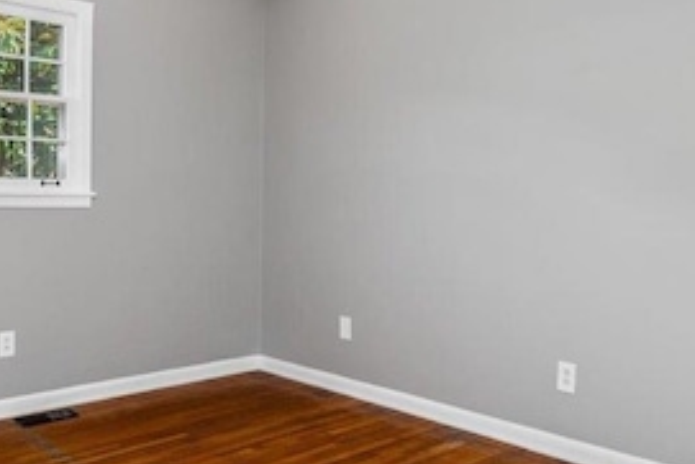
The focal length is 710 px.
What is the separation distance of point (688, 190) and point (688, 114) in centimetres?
30

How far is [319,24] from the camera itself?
4273 mm

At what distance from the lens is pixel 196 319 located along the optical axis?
170 inches

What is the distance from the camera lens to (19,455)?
2.99 meters

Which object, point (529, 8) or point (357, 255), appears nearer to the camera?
point (529, 8)

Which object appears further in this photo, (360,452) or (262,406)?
(262,406)

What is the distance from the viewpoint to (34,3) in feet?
11.4

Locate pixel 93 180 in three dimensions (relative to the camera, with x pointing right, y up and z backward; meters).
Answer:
(-1.41, 0.29, -3.77)

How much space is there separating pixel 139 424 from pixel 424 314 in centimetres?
155

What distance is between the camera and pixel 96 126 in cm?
377

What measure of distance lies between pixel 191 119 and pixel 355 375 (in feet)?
5.91

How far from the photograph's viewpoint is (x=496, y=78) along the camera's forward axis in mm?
3482

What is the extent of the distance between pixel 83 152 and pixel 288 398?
178 centimetres

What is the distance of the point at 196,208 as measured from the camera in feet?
14.1

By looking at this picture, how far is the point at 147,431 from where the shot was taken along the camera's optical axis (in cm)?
337

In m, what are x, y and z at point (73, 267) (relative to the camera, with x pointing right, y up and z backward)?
(-1.49, -0.19, -3.72)

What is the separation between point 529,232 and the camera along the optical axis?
11.1ft

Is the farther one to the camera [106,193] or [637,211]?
[106,193]

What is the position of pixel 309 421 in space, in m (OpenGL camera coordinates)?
(-0.21, -0.95, -3.65)

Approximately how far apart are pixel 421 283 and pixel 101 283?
1.75 metres

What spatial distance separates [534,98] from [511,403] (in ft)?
4.65
